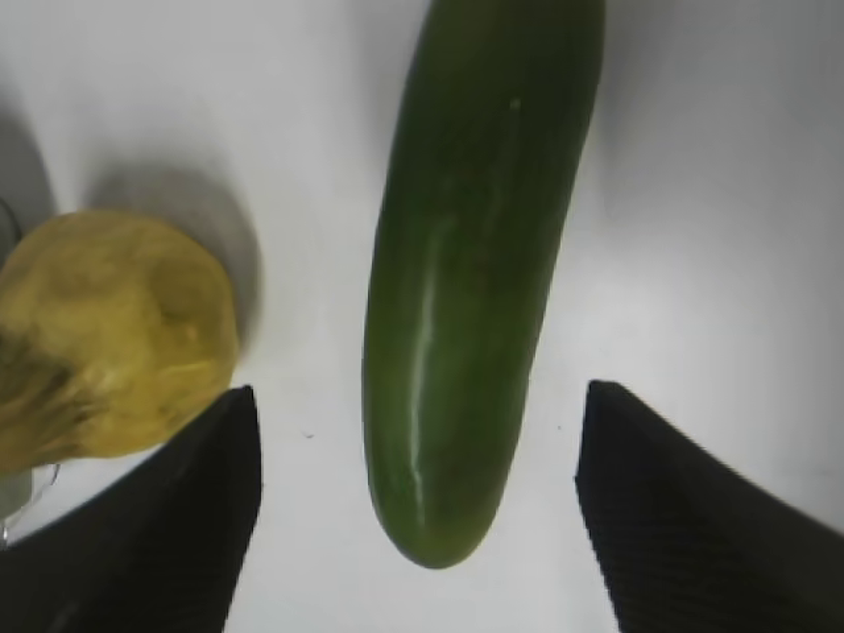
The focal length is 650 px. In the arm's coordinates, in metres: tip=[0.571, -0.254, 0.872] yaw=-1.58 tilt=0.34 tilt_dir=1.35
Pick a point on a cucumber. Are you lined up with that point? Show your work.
Cucumber: pixel (475, 265)
Going straight down, the gripper lands at: (468, 343)
Error right in the image ≈ 0.001 m
Error up in the image ≈ 0.020 m
Image right, in the arm's axes = (cos(yaw), sin(yaw)) = (cos(-1.58), sin(-1.58)) = (-0.009, -1.000)
Image up, in the arm's axes = (-sin(yaw), cos(yaw)) = (1.000, -0.009)
Move = error right · image right + error up · image up = 0.001 · (-0.009, -1.000) + 0.020 · (1.000, -0.009) = (0.020, -0.001) m
Target = tip + move = (0.571, -0.254) + (0.020, -0.001) = (0.591, -0.255) m
Length of the move = √(0.020² + (-0.001)²) = 0.02002 m
Lined up (within 0.02 m)? 0.02002 ≥ 0.02, so no
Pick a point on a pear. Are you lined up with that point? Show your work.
Pear: pixel (106, 338)
Going straight down, the gripper lands at: (468, 343)
Error right in the image ≈ -0.093 m
Error up in the image ≈ -0.004 m
Image right, in the arm's axes = (cos(yaw), sin(yaw)) = (cos(-1.58), sin(-1.58)) = (-0.009, -1.000)
Image up, in the arm's axes = (-sin(yaw), cos(yaw)) = (1.000, -0.009)
Move = error right · image right + error up · image up = -0.093 · (-0.009, -1.000) + (-0.004) · (1.000, -0.009) = (-0.003, 0.093) m
Target = tip + move = (0.571, -0.254) + (-0.003, 0.093) = (0.568, -0.161) m
Length of the move = √((-0.003)² + 0.093²) = 0.093 m
Lined up (within 0.02 m)? 0.093 ≥ 0.02, so no
